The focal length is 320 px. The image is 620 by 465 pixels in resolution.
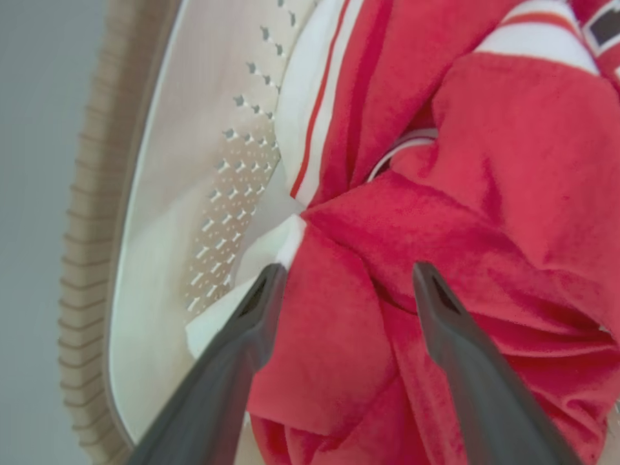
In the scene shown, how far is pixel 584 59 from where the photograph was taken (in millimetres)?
80

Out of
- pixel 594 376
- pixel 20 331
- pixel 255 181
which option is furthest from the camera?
pixel 20 331

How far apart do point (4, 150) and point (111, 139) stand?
0.25 m

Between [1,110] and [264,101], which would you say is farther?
[1,110]

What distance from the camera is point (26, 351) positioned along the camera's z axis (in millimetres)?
300

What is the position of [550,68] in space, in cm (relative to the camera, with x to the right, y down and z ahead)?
(6.8, -4.7, 8.3)

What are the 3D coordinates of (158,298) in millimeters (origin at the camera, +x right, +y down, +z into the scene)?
(-61, 27, 133)

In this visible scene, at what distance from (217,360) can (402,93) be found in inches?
4.24

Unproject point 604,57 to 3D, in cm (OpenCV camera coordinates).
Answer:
(8.5, -5.2, 8.2)

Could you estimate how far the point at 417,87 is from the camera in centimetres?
11.4

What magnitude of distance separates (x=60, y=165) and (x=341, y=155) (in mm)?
235

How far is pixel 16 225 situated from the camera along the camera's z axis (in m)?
0.27

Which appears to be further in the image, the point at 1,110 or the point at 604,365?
the point at 1,110

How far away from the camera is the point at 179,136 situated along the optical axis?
0.11m

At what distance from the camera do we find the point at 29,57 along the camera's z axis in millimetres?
241

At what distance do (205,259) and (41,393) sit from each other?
294 millimetres

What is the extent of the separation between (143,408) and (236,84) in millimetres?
133

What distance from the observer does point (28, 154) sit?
25.7cm

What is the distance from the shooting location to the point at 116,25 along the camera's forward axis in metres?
0.08

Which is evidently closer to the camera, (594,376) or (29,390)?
(594,376)

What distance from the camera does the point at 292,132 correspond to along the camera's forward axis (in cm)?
15.3

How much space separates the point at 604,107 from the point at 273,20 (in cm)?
11.5

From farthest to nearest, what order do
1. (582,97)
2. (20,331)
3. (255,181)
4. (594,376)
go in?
(20,331) > (255,181) > (594,376) > (582,97)
